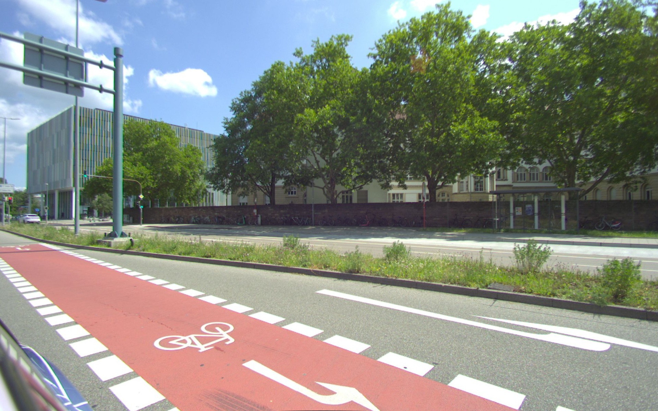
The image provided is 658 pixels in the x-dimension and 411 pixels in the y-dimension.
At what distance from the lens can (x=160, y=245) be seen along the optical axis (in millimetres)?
11684

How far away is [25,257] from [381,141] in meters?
20.8

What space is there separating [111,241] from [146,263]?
449 centimetres

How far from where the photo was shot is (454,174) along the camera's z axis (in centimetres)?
2460

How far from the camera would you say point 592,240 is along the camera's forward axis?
52.0 ft

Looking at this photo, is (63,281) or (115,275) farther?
(115,275)

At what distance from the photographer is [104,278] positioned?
7.38 metres

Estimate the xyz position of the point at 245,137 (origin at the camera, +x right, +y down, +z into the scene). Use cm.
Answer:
(-784, -653, 3434)

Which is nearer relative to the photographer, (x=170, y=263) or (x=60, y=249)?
(x=170, y=263)

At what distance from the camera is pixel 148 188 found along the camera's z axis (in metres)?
54.4

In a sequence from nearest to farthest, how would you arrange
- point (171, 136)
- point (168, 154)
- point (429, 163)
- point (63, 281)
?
point (63, 281), point (429, 163), point (168, 154), point (171, 136)

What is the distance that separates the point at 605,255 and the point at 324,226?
80.1 ft

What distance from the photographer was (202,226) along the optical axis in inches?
1648

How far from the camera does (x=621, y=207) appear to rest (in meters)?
25.8

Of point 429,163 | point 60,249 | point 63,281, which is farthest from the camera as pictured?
point 429,163

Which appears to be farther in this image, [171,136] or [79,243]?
[171,136]

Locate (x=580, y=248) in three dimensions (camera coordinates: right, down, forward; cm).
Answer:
(1082, 183, 1444)

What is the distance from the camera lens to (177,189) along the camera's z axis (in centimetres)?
5858

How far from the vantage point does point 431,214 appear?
30.3 metres

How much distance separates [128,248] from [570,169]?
107ft

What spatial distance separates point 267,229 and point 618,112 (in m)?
31.4

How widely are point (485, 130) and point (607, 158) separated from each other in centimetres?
1289

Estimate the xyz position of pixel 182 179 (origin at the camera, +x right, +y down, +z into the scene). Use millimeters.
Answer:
(-22569, -3852, 54375)
